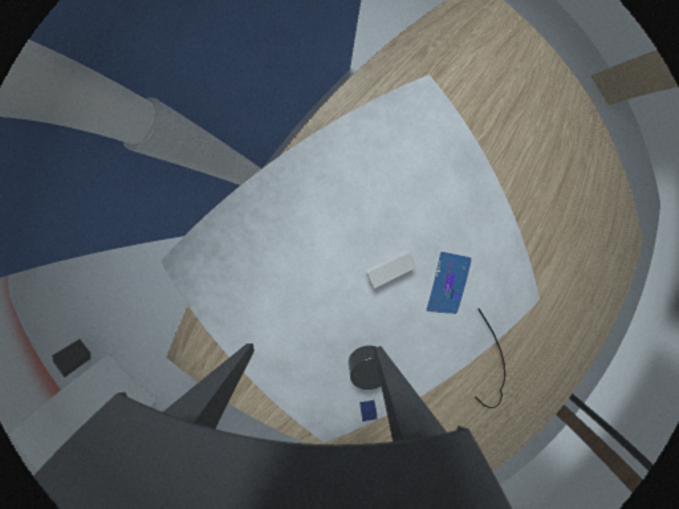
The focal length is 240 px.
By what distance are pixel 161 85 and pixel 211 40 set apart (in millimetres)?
133

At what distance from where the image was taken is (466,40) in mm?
244

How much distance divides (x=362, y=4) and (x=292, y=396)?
1.918 metres

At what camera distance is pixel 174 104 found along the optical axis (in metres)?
0.328

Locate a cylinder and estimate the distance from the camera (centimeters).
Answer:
[364, 369], 28.0 centimeters

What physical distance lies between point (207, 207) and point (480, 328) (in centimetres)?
92.3

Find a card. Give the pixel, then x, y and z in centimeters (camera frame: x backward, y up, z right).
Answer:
[448, 282], at (-30.2, -4.0, 15.2)

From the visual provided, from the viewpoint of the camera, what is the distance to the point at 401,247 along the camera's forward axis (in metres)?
0.292

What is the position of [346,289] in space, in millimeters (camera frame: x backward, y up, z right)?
(-298, -45, 9)

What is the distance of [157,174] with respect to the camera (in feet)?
1.391

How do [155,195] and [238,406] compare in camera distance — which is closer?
[238,406]

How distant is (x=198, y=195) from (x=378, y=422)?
0.810m

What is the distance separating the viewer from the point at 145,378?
121.6 centimetres

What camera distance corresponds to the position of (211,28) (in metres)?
0.245

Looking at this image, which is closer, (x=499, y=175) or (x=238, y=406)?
(x=499, y=175)

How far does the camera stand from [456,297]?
30.6 cm

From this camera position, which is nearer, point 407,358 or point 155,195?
point 407,358

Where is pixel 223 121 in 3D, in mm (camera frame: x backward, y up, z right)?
(-527, 371, -323)

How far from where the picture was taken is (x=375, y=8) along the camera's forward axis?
889 mm

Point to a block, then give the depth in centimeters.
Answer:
[391, 269], 28.3 centimeters
